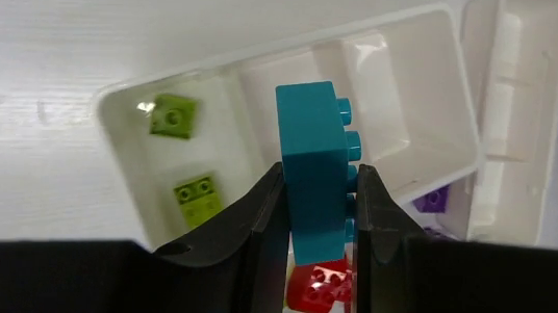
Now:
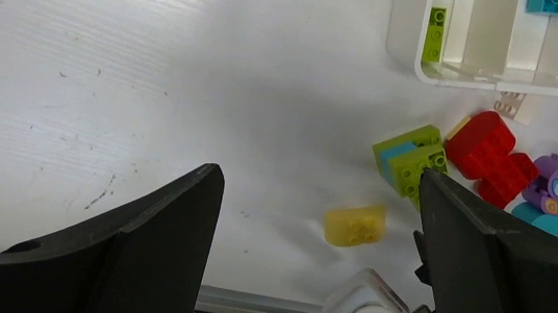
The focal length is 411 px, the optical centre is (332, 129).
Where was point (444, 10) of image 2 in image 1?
[208, 178]
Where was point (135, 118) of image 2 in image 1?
out of view
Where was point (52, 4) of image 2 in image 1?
out of view
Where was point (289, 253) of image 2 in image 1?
out of view
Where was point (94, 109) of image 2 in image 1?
out of view
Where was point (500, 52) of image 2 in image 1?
hidden
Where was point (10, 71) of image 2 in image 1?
out of view
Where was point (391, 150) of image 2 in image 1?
out of view
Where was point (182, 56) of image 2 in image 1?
out of view
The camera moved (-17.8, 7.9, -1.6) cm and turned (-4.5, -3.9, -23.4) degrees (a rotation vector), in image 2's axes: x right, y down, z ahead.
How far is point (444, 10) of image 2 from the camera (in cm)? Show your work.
In image 1: (208, 178)
Lens distortion: small
Corrected for the turn = (208, 178) rotated by (4.5, 3.9, 23.4) degrees = (235, 99)
Parallax in x = 235 - 444 = -209 px
Pixels from centre = 235 - 332 = -97 px
Depth = (focal length * move right - pixels from centre * move ahead) / parallax = (411 * (-17.8) - (-97) * (-1.6)) / (-209) = (-7315.8 - 155.2) / (-209) = -7471 / (-209) = 35.7 cm
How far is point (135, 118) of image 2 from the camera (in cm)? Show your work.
In image 1: out of view, so can't triangulate
Estimated depth ~ 33.7 cm
